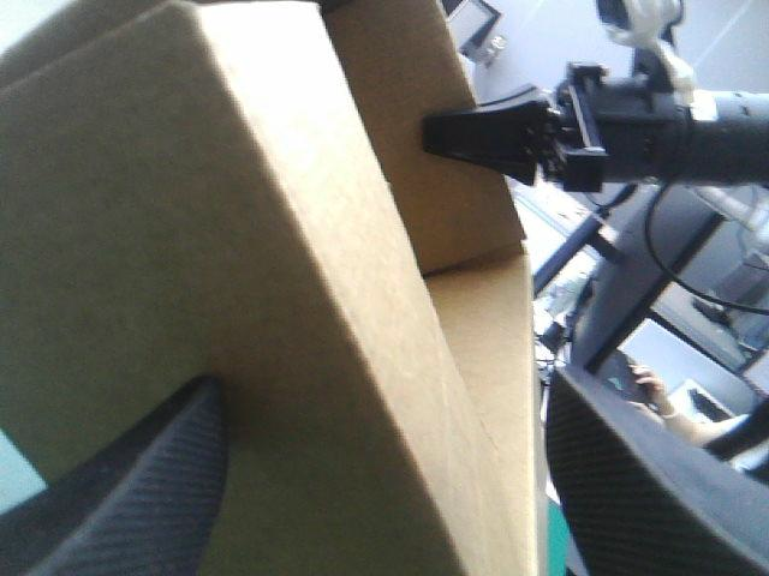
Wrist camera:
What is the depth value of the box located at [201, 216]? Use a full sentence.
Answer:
The photo places the box located at [201, 216] at a depth of 10.4 centimetres.
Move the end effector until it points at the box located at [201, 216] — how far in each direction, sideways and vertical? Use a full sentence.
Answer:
To point right at the box located at [201, 216], I need to shift 3.3 centimetres left and 4.2 centimetres up.
